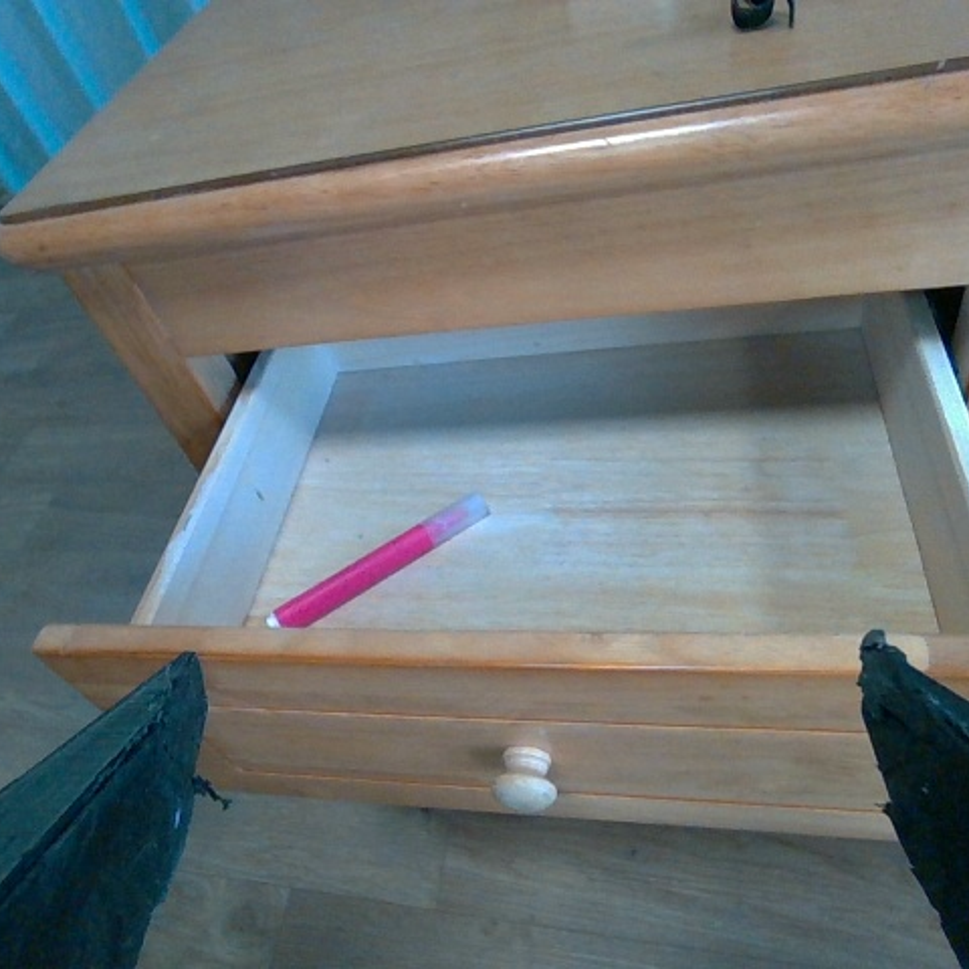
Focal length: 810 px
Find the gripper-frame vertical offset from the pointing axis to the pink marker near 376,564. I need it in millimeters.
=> It's 173 millimeters down.
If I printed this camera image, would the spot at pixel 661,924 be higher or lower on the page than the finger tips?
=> The spot at pixel 661,924 is lower in the camera image.
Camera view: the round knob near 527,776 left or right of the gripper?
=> The answer is right.
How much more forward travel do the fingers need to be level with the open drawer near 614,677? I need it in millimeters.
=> About 112 millimeters, forward only.
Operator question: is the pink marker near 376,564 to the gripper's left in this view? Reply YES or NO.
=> YES
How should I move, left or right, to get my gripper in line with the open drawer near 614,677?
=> Confirmed: right.
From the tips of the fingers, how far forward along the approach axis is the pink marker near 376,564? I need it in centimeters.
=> Roughly 27.1 centimeters.
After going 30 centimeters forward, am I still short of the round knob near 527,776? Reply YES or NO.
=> NO
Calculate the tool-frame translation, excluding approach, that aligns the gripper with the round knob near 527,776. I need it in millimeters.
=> The gripper should go 19 millimeters right and 164 millimeters down.
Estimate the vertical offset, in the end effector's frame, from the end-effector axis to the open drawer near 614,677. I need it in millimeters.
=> You'd move 104 millimeters down.
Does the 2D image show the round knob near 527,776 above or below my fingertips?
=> The round knob near 527,776 appears below the fingertips in the 2D image.
